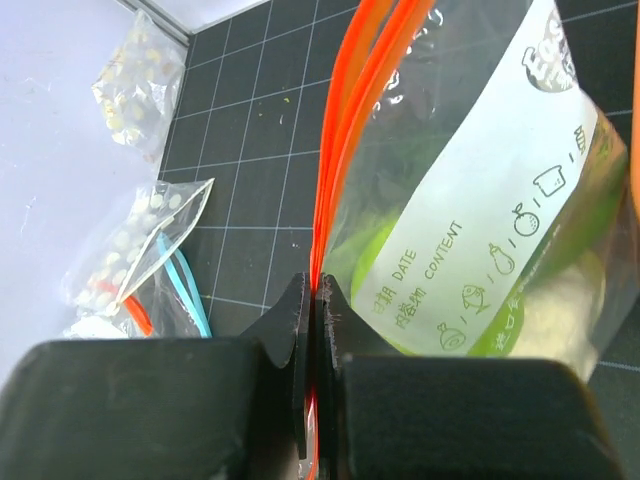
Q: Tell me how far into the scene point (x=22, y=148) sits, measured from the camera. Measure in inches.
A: 24 inches from the camera.
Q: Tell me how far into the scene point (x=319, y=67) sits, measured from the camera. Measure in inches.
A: 22 inches from the camera.
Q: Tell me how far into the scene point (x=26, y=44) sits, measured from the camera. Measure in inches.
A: 24 inches from the camera.
